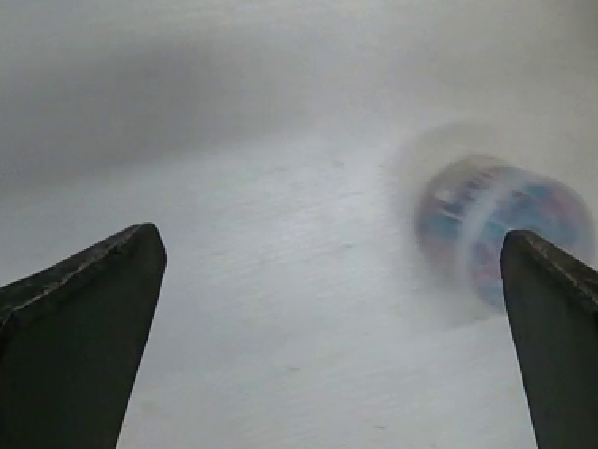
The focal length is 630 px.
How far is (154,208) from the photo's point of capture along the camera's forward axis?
0.268 meters

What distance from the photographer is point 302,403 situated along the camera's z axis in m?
0.306

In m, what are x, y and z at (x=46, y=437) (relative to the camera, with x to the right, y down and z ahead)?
(-0.039, 0.033, 0.102)

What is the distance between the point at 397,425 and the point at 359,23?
0.650ft

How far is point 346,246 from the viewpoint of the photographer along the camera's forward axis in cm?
28.8

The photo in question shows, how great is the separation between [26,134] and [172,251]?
75mm

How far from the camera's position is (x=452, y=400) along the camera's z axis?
0.321 metres

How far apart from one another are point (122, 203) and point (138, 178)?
0.013 meters

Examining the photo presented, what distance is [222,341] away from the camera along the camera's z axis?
0.291 m

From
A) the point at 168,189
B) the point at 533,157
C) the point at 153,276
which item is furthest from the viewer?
the point at 533,157

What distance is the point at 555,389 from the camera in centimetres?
11.0

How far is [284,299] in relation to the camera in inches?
11.41

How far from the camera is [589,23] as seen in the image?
0.906ft

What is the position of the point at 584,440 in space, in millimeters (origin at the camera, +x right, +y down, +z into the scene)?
(45, 34, 97)

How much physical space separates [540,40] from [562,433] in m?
0.217

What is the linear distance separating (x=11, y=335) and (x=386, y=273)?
0.219 meters

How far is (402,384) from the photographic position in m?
0.314

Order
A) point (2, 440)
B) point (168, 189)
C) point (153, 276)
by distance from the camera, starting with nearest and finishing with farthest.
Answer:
point (2, 440)
point (153, 276)
point (168, 189)

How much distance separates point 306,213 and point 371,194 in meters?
0.031

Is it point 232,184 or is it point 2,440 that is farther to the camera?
point 232,184

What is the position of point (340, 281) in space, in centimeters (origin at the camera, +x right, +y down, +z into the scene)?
(2.0, 2.6, 29.2)

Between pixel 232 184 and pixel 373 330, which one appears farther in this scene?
pixel 373 330

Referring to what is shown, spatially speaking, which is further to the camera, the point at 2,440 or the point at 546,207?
the point at 546,207
